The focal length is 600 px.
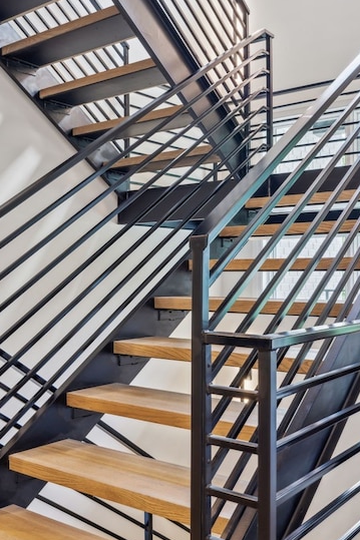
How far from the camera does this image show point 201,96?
2.73 meters

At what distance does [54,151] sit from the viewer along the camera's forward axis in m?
3.45

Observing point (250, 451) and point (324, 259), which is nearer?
point (250, 451)

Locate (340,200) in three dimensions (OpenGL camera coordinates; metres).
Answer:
(0.84, 0.36, -3.13)

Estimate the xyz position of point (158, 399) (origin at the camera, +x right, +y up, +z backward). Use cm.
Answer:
(-8, -47, -220)

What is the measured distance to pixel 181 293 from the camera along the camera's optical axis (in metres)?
2.95

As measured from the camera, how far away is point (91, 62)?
388 centimetres

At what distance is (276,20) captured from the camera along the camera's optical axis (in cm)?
522

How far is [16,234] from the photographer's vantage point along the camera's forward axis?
2.15 metres

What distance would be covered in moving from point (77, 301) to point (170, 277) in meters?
0.57

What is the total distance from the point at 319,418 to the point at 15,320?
195cm

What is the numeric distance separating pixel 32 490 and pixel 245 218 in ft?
6.47

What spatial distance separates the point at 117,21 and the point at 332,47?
8.86 ft

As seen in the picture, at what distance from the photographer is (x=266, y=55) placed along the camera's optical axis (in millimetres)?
3441

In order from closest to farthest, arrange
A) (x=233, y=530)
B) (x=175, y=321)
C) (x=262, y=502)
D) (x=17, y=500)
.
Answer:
(x=262, y=502), (x=233, y=530), (x=17, y=500), (x=175, y=321)

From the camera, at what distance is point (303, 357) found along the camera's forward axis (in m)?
1.62

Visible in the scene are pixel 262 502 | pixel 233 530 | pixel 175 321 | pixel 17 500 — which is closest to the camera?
pixel 262 502

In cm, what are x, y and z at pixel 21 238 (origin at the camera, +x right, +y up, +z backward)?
(-85, 17, -326)

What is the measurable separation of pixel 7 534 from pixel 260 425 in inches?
46.5

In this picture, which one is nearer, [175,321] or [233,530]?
[233,530]

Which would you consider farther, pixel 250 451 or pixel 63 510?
pixel 63 510

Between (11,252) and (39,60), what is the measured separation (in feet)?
3.43

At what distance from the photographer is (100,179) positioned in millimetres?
3761
